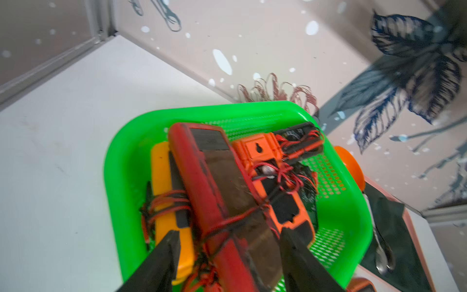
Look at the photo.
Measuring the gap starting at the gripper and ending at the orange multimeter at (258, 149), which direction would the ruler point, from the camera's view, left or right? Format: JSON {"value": "right"}
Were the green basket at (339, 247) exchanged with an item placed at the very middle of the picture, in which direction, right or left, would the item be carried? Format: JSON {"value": "right"}
